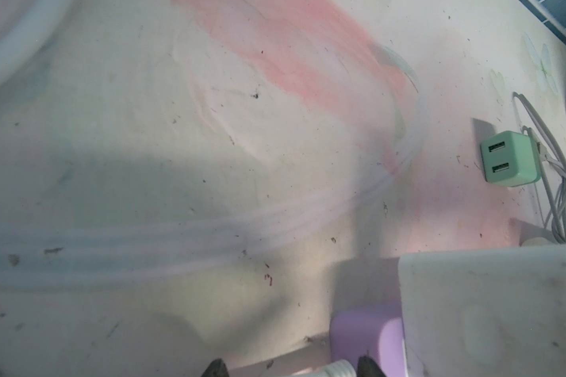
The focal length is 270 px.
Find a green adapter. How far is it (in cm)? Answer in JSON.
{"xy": [510, 150], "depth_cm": 22.8}
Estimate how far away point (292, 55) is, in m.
0.146
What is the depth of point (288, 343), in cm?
11.8
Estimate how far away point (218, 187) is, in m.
0.113
